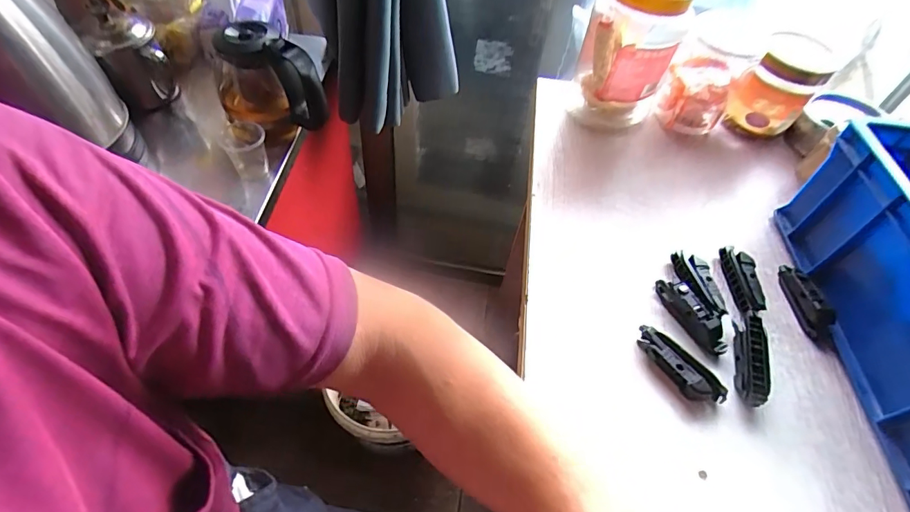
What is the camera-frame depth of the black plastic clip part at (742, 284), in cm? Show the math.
Opposite edges: (732, 246), (750, 310)
Physical span across the view: about 6.3 cm
Apparent span = sqrt((750 - 732)^2 + (310 - 246)^2) = 66 px
Focal length: about 460 px
Distance = focal length * physical span / apparent span = 460 * 6.3 / 66 = 43.9 cm
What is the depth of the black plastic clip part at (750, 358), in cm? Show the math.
Opposite edges: (752, 310), (752, 407)
Physical span across the view: about 8.0 cm
Apparent span = 407 - 310 = 97 px
Distance = focal length * physical span / apparent span = 460 * 8.0 / 97 = 37.9 cm
